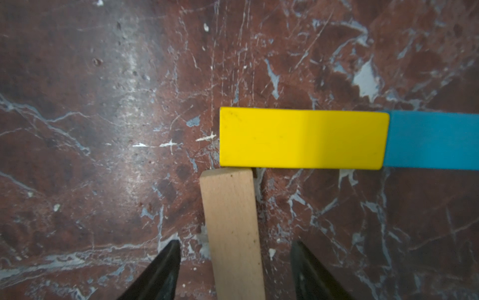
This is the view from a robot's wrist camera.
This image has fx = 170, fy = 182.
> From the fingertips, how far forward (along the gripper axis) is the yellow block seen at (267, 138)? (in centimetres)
2 cm
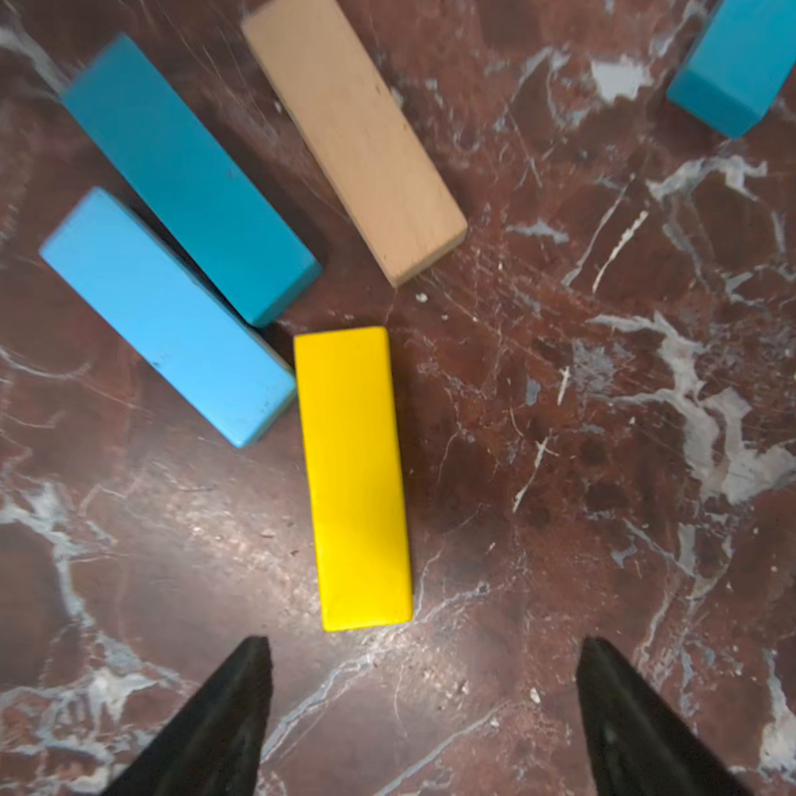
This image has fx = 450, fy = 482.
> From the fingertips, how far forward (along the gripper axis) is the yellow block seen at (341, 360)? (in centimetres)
7 cm
